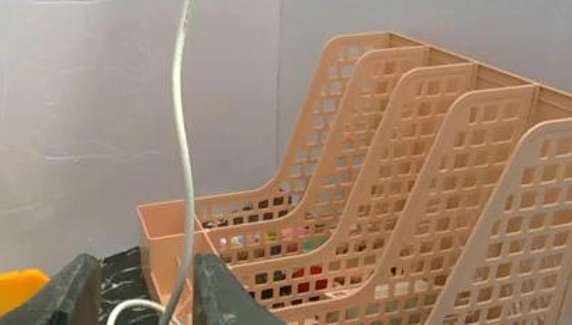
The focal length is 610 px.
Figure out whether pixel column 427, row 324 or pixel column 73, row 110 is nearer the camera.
pixel column 427, row 324
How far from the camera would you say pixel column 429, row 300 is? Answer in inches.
24.4 inches
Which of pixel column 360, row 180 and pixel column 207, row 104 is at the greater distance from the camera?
pixel column 207, row 104
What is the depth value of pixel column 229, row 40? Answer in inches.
33.7 inches
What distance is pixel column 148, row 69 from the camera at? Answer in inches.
30.8 inches
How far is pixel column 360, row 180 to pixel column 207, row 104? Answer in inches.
12.4 inches
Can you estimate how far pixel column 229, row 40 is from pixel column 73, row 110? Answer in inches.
9.7 inches
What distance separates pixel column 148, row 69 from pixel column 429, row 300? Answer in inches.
17.2 inches
